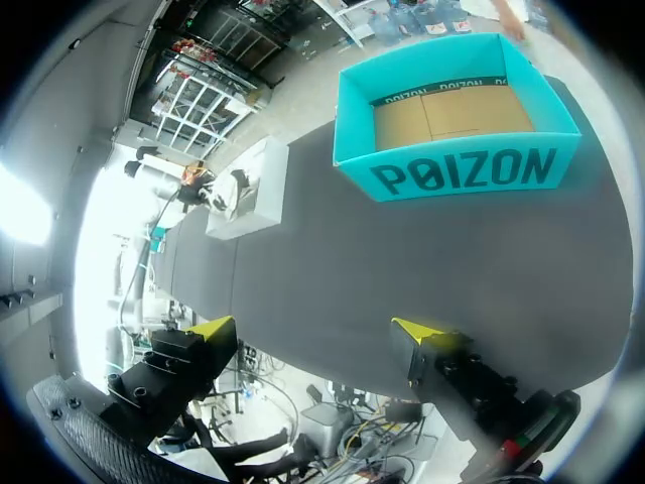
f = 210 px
[request] What distance separates point <201, 282> from the camera?
A. 3.3 feet
B. 6.8 feet
[reply] A
[request] What distance separates point <166, 106> from the camera?
A. 6.0 feet
B. 8.4 feet
[reply] B
[request] What distance separates point <151, 153> from the camera?
A. 19.3 feet
B. 6.3 feet
C. 33.8 feet
D. 11.0 feet
[reply] D
[request] What distance separates point <279, 395> from the camera?
A. 13.7 feet
B. 8.1 feet
C. 4.8 feet
[reply] C
